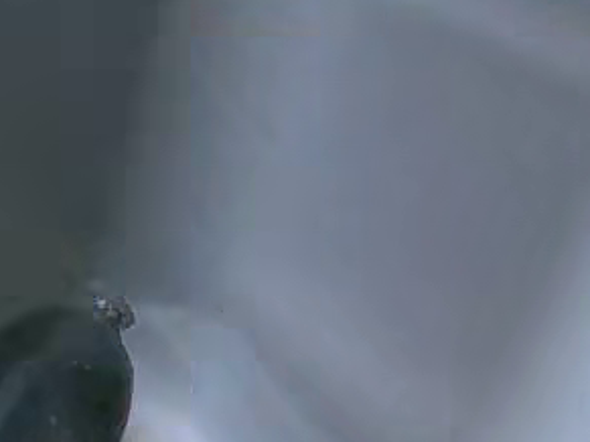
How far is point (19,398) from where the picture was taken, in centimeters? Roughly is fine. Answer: 7 cm
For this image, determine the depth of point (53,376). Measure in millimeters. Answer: 80 mm
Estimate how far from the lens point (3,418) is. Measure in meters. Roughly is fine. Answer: 0.07 m
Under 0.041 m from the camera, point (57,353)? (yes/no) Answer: No
